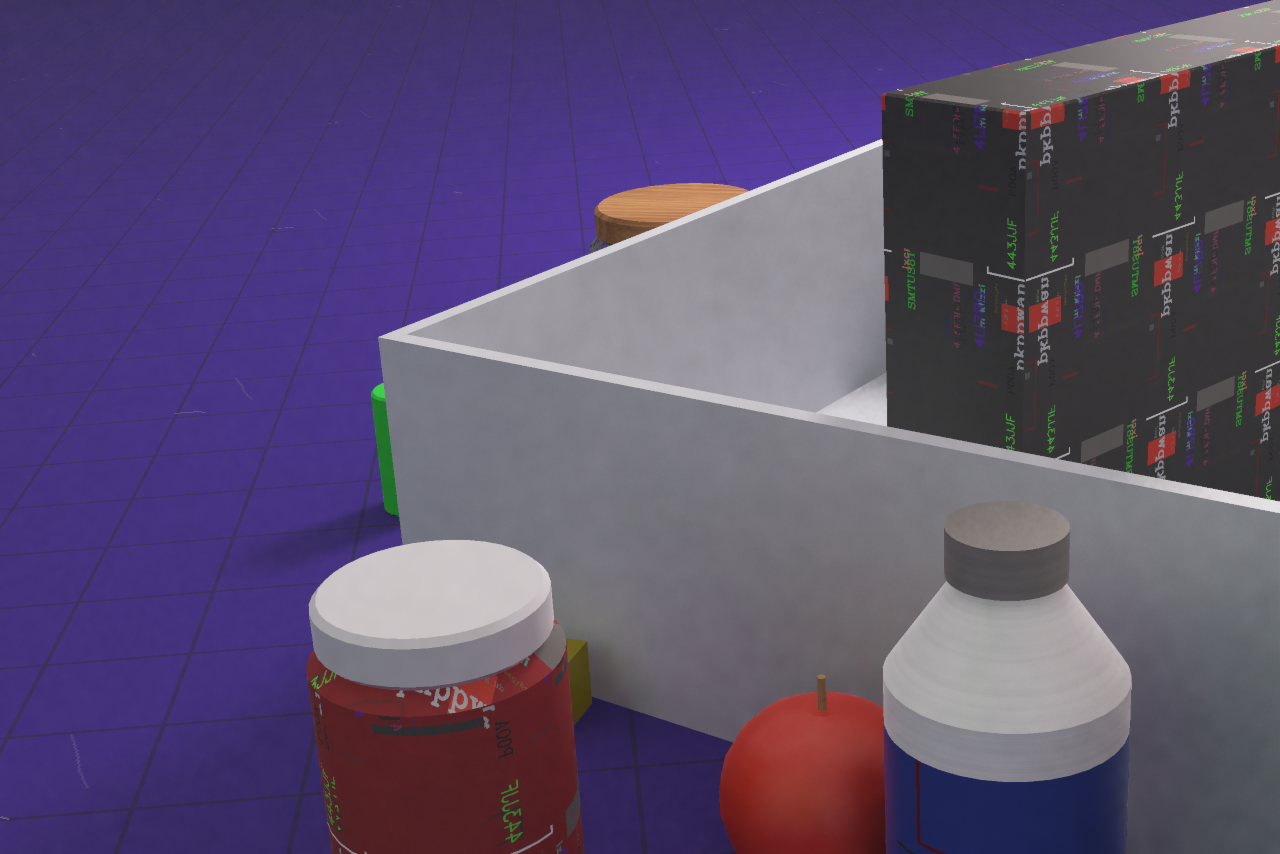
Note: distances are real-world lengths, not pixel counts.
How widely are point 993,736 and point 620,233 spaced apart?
1.624ft

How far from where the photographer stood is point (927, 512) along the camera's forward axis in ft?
1.771

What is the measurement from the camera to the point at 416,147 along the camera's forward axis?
1563 millimetres

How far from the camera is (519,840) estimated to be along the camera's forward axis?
50.2 cm

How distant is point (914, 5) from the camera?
2139 millimetres

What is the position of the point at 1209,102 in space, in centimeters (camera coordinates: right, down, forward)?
(18.0, -10.3, 58.9)

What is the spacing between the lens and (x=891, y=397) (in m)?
0.608

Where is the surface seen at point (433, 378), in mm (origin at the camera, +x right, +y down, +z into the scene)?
(-72, -17, 651)

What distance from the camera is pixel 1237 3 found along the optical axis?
6.577 feet

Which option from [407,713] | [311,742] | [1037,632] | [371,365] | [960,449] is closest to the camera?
[1037,632]

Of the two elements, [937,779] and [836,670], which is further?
[836,670]

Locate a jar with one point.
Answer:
(443, 704)

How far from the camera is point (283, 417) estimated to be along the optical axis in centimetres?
94.9

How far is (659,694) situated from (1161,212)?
0.228 metres

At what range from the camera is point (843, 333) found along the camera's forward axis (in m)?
0.906

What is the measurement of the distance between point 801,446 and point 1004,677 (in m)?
0.138

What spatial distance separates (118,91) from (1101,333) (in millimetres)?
1542

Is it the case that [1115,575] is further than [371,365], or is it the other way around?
[371,365]
